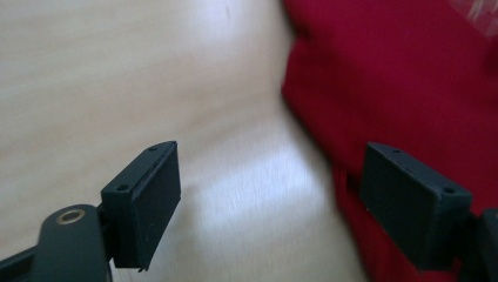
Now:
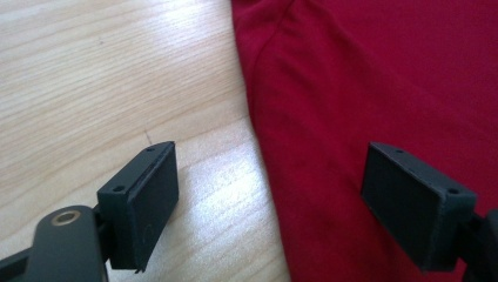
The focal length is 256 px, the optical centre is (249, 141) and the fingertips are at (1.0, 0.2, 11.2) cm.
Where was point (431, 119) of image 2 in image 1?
[483, 125]
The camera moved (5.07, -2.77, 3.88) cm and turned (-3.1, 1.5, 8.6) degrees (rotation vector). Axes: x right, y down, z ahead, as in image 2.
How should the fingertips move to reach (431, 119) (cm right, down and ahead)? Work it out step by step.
Same point in image 1: (483, 125)
Lens distortion: small
With the camera's turn undone = (483, 125) rotated by (3.1, -1.5, -8.6) degrees = (467, 78)
Shift in y = 78 - 119 = -41 px
Pixels from centre = 78 - 141 = -63 px
Depth = (focal length * move down - pixels from centre * move ahead) / shift = (256 * (-2.77) - (-63) * 3.88) / (-41) = (-709.12 - (-244.44)) / (-41) = -464.68 / (-41) = 11.3 cm
Right of the camera: about 8.2 cm
Down from the camera: about -1.0 cm
From the fingertips = (right, down, depth) - fingertips = (8.2, -1.0, 11.3) - (1.0, 0.2, 11.2) = (7.2, -1.2, 0.1) cm
Between the fingers? no
